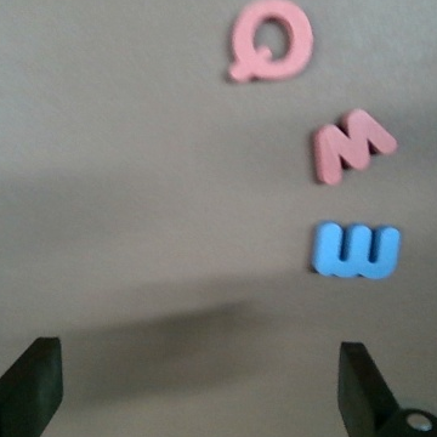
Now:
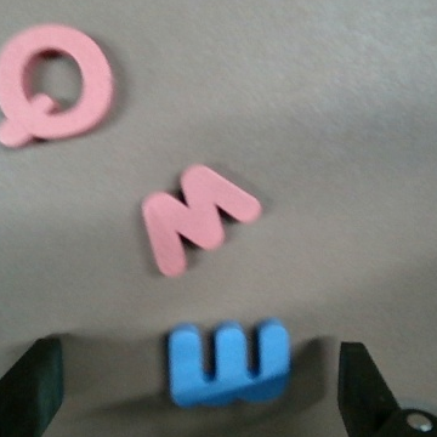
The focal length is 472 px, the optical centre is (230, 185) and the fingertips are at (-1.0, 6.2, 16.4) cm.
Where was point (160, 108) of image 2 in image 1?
[338, 66]
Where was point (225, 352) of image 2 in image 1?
[356, 242]
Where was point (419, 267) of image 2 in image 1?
out of view
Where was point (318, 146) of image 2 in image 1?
out of view
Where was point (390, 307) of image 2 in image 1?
out of view
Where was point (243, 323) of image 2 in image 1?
[370, 225]
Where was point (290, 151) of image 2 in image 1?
[419, 109]
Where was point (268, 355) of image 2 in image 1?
[385, 248]
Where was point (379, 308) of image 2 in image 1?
out of view
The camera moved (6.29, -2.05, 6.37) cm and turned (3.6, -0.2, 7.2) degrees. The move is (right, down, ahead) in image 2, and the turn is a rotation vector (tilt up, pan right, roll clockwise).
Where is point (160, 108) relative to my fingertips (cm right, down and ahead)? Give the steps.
In image 1: (338, 66)
Lens distortion: small
Corrected for the turn = (338, 66) rotated by (-3.6, 0.2, -7.2) degrees = (324, 84)
Disparity in x = 324 − 160 = 164 px
Pixels from centre = 324 − 230 = 94 px
Depth = (focal length × move right − pixels from centre × move ahead) / disparity = (472 × 6.29 − 94 × 6.37) / 164 = (2968.88 − 598.78) / 164 = 2370.1 / 164 = 14.5 cm
Right of the camera = (x − centre x) × depth / focal length = (160 − 230) × 14.5 / 472 = -2.2 cm
Down from the camera = (y − centre y) × depth / focal length = (108 − 185) × 14.5 / 472 = -2.4 cm
Offset = (right, down, depth) − fingertips = (-2.2, -2.4, 14.5) − (-1.0, 6.2, 16.4) = (-1.2, -8.6, -1.9) cm
Would closing now pinch that exact spot? no
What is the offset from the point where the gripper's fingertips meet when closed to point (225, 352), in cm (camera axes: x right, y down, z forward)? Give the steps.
In image 1: (356, 242)
Lens distortion: small
Corrected for the turn = (356, 242) rotated by (-3.6, 0.2, -7.2) degrees = (367, 256)
Disparity in x = 367 − 225 = 142 px
Pixels from centre = 367 − 230 = 137 px
Depth = (focal length × move right − pixels from centre × move ahead) / disparity = (472 × 6.29 − 137 × 6.37) / 142 = (2968.88 − 872.69) / 142 = 2096.19 / 142 = 14.8 cm
Right of the camera = (x − centre x) × depth / focal length = (225 − 230) × 14.8 / 472 = -0.2 cm
Down from the camera = (y − centre y) × depth / focal length = (352 − 185) × 14.8 / 472 = 5.2 cm
Offset = (right, down, depth) − fingertips = (-0.2, 5.2, 14.8) − (-1.0, 6.2, 16.4) = (0.8, -1.0, -1.6) cm
Would closing now pinch that exact spot? maybe
